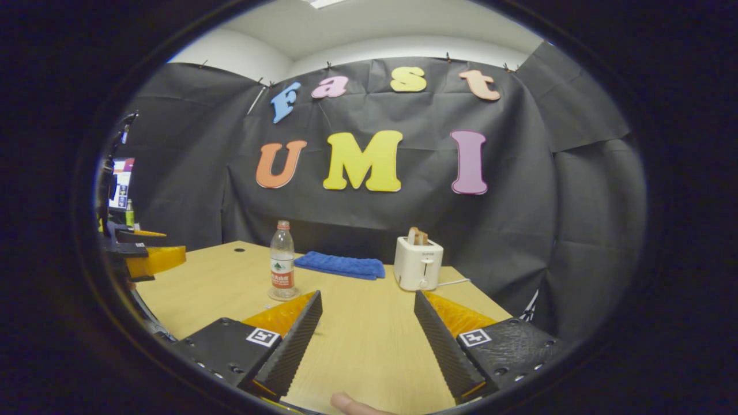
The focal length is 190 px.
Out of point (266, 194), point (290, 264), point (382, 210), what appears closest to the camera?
point (290, 264)

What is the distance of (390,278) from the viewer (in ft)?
2.150

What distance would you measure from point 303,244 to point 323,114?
2.677 feet

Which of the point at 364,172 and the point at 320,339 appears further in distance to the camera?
the point at 364,172

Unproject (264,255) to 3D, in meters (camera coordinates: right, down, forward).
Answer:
(-0.514, 0.236, 0.749)

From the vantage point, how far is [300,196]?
0.868 meters

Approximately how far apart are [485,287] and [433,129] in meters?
0.841

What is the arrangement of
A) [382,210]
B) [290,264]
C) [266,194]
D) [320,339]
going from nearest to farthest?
1. [320,339]
2. [290,264]
3. [382,210]
4. [266,194]

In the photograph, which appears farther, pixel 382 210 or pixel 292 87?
pixel 292 87

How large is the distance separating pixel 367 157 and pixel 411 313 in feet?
2.383

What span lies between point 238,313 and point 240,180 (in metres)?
0.969

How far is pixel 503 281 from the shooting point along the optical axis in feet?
1.931

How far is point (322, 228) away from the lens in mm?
837

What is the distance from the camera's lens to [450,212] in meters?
0.714

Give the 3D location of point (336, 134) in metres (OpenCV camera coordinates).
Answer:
(-0.183, -0.453, 0.858)

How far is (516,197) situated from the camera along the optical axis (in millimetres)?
592

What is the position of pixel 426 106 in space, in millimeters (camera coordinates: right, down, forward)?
(277, -602, 758)

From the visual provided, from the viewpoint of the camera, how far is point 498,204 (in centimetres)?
63.2

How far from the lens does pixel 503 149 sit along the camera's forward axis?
2.003ft

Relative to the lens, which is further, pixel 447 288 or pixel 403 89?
pixel 403 89

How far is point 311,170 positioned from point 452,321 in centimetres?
91.6

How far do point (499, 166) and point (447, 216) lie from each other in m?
0.341

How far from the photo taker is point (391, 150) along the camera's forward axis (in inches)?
30.91
